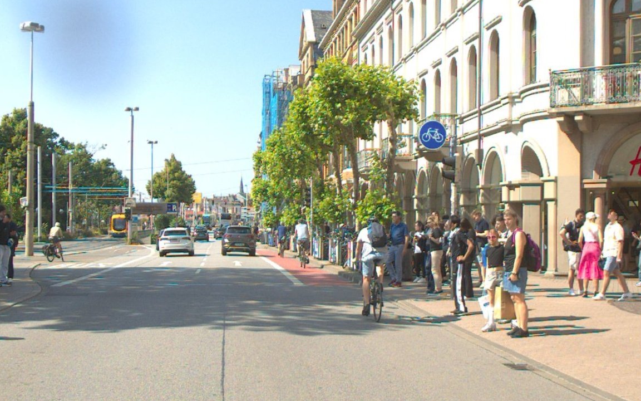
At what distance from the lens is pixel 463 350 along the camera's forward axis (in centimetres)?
1203

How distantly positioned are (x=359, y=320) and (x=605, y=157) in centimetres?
1268

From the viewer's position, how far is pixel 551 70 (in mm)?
26496

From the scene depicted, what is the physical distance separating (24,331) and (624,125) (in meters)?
18.1

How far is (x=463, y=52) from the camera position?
113 feet

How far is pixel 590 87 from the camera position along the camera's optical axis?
84.3 ft

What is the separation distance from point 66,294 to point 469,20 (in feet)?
65.9

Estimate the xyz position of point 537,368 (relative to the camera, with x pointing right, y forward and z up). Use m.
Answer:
(2.53, 10.75, -1.88)

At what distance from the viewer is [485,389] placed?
29.7 feet

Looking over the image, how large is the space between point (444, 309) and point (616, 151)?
11.0m

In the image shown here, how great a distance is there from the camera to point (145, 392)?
26.6 feet

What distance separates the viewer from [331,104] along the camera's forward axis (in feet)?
100

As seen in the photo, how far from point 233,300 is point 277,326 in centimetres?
453

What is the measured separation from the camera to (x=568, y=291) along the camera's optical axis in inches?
802

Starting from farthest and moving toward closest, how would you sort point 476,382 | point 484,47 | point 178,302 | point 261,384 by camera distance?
point 484,47, point 178,302, point 476,382, point 261,384

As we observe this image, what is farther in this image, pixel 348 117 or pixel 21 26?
pixel 21 26

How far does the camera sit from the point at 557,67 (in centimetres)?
2634

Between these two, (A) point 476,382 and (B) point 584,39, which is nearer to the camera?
(A) point 476,382

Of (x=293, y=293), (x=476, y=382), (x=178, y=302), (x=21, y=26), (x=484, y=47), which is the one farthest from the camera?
(x=21, y=26)

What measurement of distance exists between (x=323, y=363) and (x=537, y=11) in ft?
63.4

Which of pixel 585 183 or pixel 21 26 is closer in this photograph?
pixel 585 183

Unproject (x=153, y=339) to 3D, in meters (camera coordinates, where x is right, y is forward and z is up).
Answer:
(-2.20, 11.67, -1.74)

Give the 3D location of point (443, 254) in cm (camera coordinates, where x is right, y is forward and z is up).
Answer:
(274, 2031, -115)
